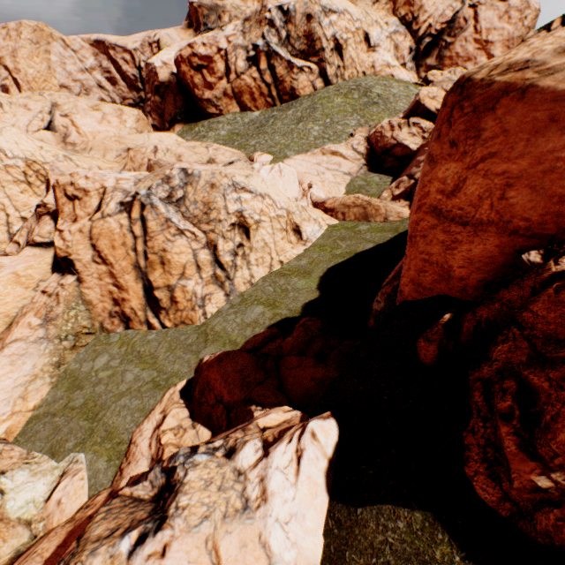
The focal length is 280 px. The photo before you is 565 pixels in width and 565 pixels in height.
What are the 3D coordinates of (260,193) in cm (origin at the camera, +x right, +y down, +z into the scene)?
(-140, -574, 1828)

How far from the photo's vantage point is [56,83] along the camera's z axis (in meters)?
63.8

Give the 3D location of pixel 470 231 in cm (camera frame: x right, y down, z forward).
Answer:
(318, -86, 479)

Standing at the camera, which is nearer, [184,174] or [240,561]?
[240,561]

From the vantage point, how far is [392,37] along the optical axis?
54500 mm

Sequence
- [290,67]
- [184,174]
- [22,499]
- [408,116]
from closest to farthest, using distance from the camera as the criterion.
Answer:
[22,499] < [184,174] < [408,116] < [290,67]

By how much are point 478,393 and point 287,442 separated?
332 centimetres

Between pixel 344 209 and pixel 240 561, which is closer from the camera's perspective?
pixel 240 561

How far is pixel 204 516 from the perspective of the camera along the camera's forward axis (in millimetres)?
4301

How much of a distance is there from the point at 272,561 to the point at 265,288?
13.6 meters

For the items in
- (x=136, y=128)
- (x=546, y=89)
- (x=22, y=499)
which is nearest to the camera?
(x=546, y=89)

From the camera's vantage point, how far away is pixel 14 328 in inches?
623

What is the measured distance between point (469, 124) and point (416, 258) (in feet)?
8.63

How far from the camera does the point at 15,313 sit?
1689 cm

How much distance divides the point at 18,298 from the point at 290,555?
21.1 m

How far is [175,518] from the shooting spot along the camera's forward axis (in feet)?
13.8

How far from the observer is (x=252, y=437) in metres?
5.80

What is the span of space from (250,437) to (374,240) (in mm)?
15390

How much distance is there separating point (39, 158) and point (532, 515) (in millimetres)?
38237

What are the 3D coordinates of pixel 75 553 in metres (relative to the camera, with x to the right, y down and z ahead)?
(-3.07, 4.03, 4.20)

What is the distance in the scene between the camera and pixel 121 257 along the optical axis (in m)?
16.5

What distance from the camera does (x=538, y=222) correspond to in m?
3.98

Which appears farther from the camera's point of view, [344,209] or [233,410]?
[344,209]
